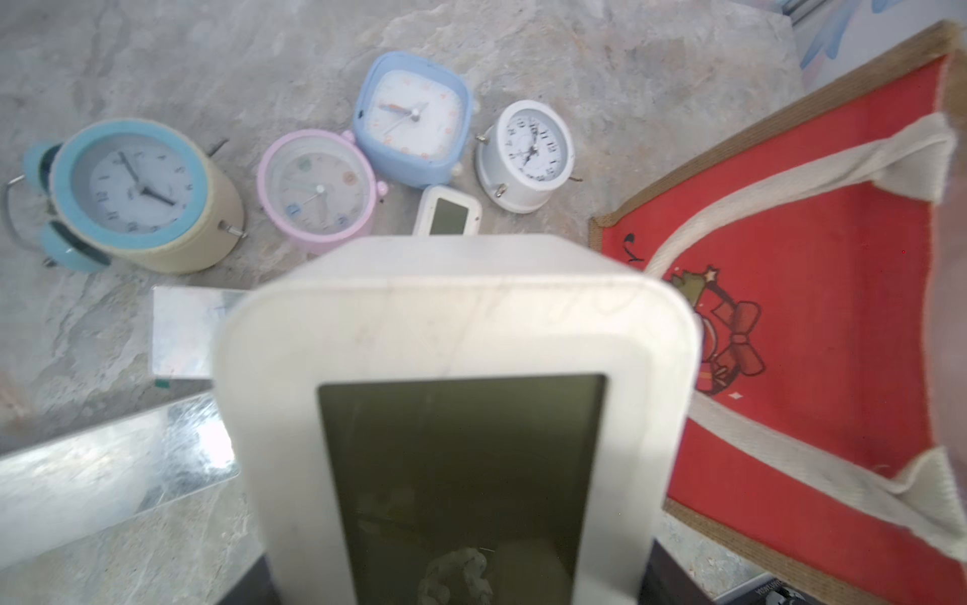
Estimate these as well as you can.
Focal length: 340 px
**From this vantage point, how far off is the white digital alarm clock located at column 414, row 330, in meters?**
0.047 m

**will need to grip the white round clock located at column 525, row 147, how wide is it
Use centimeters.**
9.4 cm

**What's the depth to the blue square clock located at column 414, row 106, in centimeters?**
28.7 cm

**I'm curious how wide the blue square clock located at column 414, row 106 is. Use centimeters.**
8.9 cm

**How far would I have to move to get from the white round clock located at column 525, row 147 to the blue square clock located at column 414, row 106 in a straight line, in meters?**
0.103 m

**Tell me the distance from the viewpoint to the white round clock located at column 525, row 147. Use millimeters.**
312 mm

